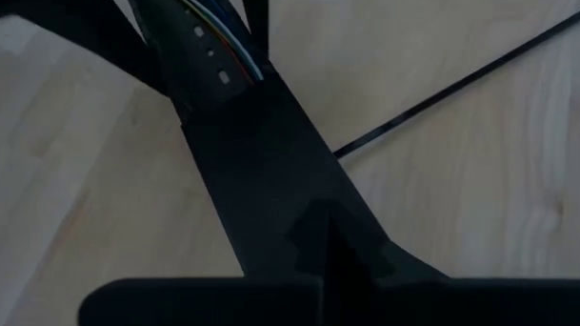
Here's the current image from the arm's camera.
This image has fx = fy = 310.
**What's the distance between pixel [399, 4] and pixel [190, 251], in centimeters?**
17.6 cm

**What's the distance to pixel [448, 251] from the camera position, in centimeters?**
13.0 cm

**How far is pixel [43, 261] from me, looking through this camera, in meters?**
0.170 m

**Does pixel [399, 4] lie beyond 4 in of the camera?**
yes

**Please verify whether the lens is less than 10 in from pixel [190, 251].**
yes

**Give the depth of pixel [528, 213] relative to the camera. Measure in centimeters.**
12.8 cm

